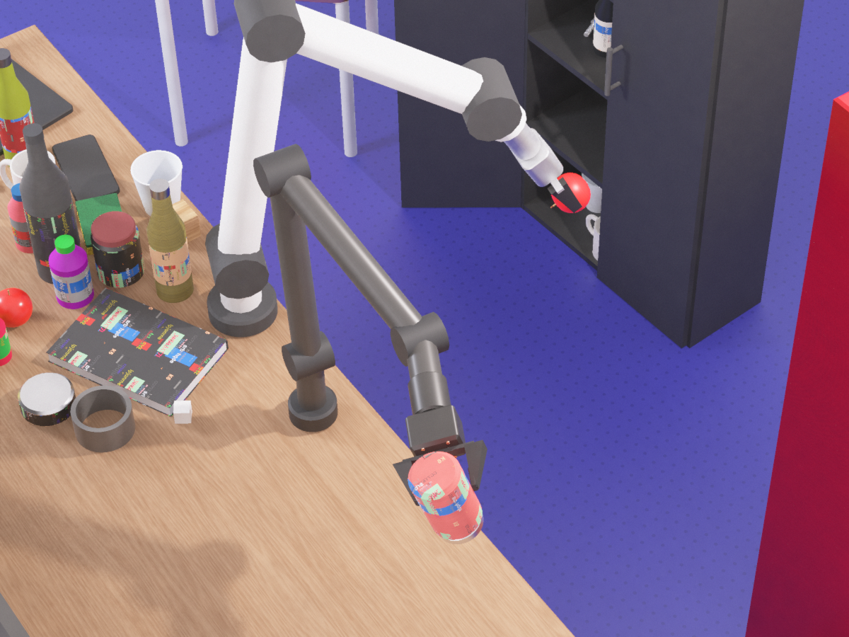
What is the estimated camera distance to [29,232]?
3359 mm

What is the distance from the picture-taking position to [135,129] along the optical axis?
15.585 feet

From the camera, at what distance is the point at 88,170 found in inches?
141.05

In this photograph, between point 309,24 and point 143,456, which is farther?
point 143,456

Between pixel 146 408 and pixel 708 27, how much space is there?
120.2 cm

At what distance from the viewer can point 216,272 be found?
323.0cm

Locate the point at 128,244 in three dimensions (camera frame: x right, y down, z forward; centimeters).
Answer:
(-46.7, -11.7, 334.7)

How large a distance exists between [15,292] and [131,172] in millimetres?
291

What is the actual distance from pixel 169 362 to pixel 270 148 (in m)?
0.40

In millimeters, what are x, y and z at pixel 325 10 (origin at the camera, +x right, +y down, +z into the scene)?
(-235, -727, 5020)

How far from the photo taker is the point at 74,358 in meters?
3.28

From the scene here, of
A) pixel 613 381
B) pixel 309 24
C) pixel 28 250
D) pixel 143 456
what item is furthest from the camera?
pixel 613 381

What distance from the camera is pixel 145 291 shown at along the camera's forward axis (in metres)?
3.40

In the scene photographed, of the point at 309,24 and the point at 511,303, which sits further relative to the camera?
the point at 511,303

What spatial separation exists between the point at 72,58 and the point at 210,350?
1826 mm

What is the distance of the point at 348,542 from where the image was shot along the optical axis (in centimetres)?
305.8

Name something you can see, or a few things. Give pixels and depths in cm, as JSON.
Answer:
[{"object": "bottle", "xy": [71, 274], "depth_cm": 332.1}]

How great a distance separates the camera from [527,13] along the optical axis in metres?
4.16
